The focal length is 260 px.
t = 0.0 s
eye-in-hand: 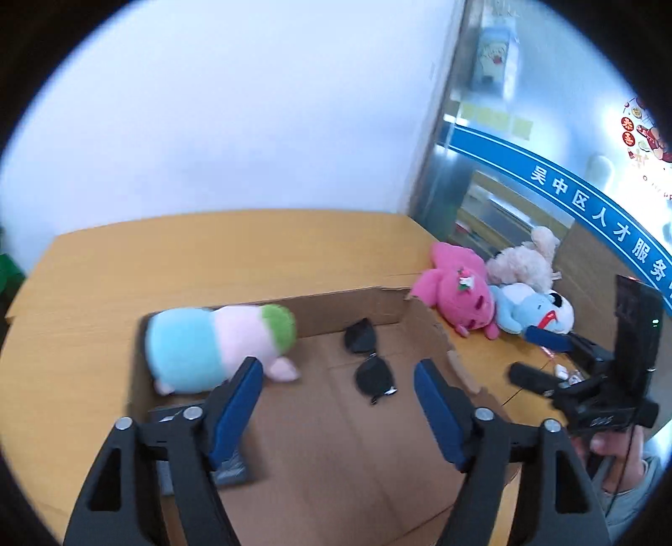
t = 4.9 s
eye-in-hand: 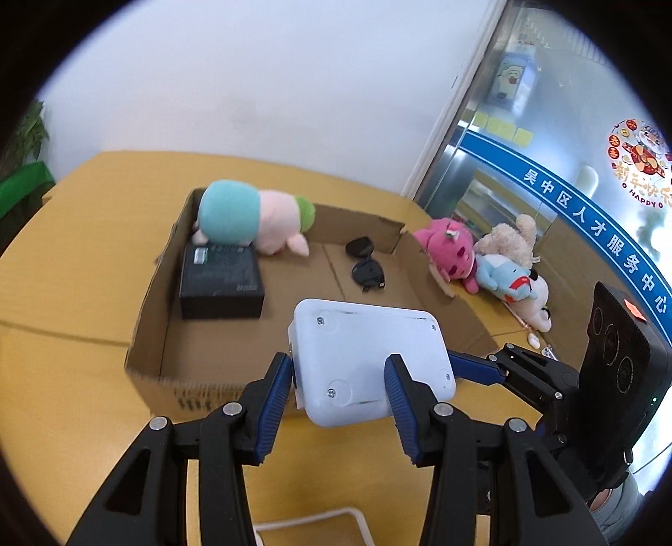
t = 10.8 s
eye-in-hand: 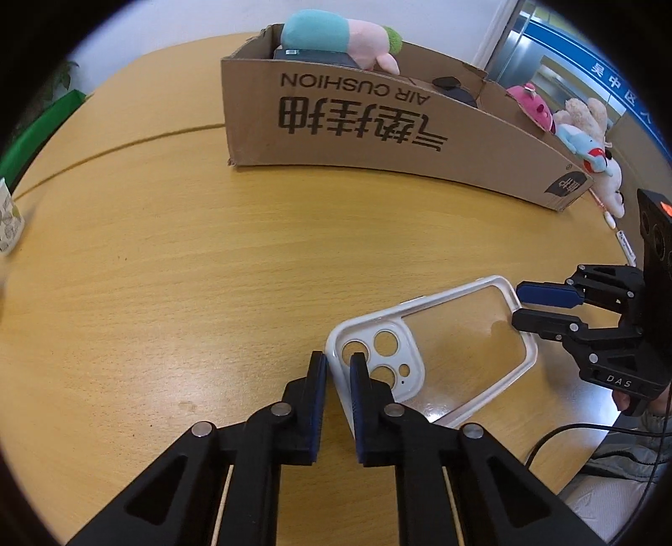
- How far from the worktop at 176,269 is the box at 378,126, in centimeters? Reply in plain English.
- The distance from the box at 378,126 to the worktop at 176,269 is 15.5 centimeters.
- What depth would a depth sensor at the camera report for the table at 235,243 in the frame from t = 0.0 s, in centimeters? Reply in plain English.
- The table at 235,243 in the frame from t = 0.0 s appears at a camera distance of 55.5 centimeters.
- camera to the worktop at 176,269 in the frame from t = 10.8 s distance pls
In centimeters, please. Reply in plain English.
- The worktop at 176,269 in the frame from t = 10.8 s appears at a camera distance of 12.9 centimeters.
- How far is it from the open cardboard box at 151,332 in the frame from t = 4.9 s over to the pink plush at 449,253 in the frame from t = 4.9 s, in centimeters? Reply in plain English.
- Going straight from the open cardboard box at 151,332 in the frame from t = 4.9 s to the pink plush at 449,253 in the frame from t = 4.9 s covers 57.5 centimeters.
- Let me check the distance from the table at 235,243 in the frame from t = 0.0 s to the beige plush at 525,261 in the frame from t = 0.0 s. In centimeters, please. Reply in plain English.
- distance from the table at 235,243 in the frame from t = 0.0 s to the beige plush at 525,261 in the frame from t = 0.0 s is roughly 66.8 centimeters
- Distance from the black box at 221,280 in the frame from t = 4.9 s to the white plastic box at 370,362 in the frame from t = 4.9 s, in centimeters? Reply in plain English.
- The real-world distance between the white plastic box at 370,362 in the frame from t = 4.9 s and the black box at 221,280 in the frame from t = 4.9 s is approximately 21.5 centimeters.
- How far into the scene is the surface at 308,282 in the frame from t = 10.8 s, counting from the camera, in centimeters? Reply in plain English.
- The camera depth at the surface at 308,282 in the frame from t = 10.8 s is 14.1 centimeters.
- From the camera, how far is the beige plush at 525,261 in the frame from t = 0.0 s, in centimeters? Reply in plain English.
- The picture puts the beige plush at 525,261 in the frame from t = 0.0 s at a depth of 47.9 centimeters.
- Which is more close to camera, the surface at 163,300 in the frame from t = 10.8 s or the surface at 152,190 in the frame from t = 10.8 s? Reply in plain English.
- Of the surface at 163,300 in the frame from t = 10.8 s and the surface at 152,190 in the frame from t = 10.8 s, the camera is closer to the surface at 163,300 in the frame from t = 10.8 s.
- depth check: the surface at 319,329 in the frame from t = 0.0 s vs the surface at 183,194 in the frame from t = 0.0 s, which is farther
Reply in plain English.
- Measured from the camera, the farther of the surface at 319,329 in the frame from t = 0.0 s and the surface at 183,194 in the frame from t = 0.0 s is the surface at 183,194 in the frame from t = 0.0 s.
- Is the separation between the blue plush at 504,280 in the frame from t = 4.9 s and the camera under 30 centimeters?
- No
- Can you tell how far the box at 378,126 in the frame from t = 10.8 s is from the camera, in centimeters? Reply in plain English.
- The box at 378,126 in the frame from t = 10.8 s is at a depth of 14.5 centimeters.
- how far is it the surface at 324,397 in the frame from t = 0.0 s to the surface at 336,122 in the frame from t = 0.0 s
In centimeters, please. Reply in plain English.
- Straight-line distance, the surface at 324,397 in the frame from t = 0.0 s to the surface at 336,122 in the frame from t = 0.0 s: 71.8 centimeters.
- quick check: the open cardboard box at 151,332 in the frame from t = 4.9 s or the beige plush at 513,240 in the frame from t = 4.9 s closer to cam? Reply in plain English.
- Looking at the open cardboard box at 151,332 in the frame from t = 4.9 s and the beige plush at 513,240 in the frame from t = 4.9 s, what sits nearer the lens is the open cardboard box.
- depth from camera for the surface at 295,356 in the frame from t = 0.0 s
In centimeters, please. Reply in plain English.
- The camera sees the surface at 295,356 in the frame from t = 0.0 s at a depth of 35.9 centimeters.
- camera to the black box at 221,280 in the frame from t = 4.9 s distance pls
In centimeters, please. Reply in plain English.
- From the lens, the black box at 221,280 in the frame from t = 4.9 s is about 26.6 centimeters away.
